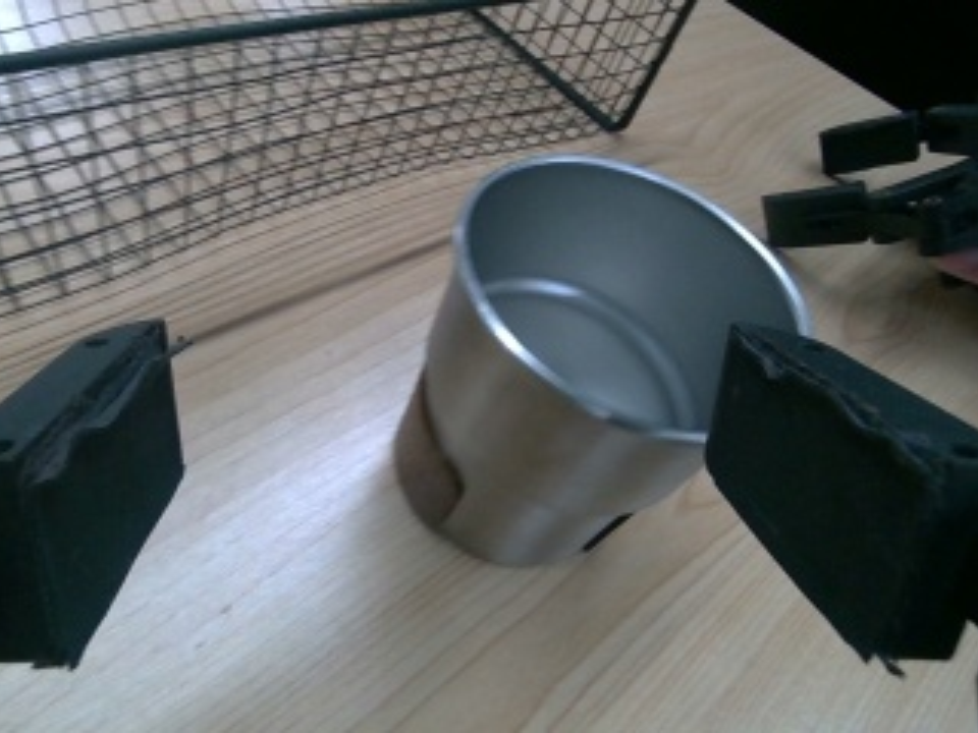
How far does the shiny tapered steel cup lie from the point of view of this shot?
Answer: About 179 millimetres
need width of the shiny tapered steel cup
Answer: About 59 millimetres
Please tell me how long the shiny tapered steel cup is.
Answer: About 106 millimetres
